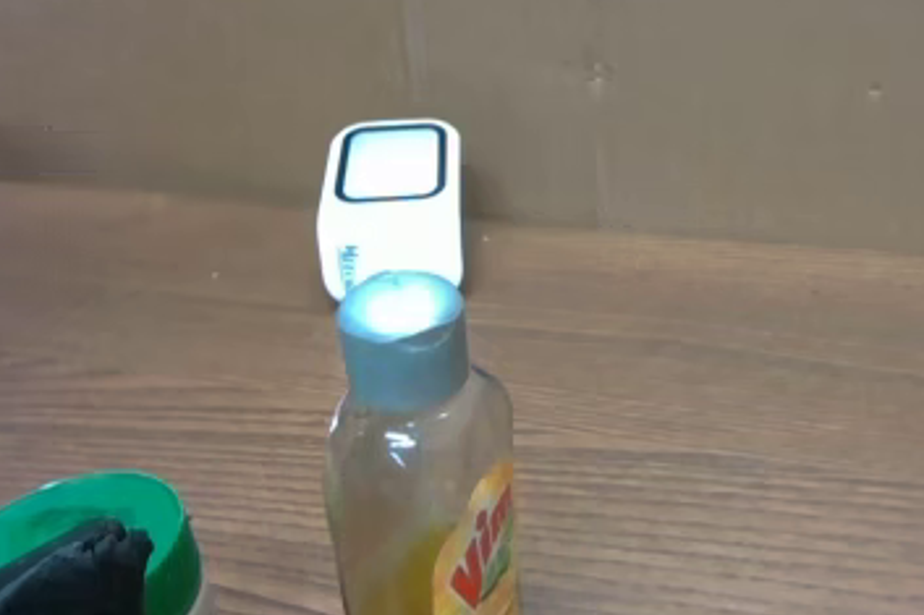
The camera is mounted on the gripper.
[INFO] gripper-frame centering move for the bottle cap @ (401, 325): 4.5 centimeters to the left, then 2.8 centimeters down.
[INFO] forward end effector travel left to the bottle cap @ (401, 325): 10.5 centimeters.
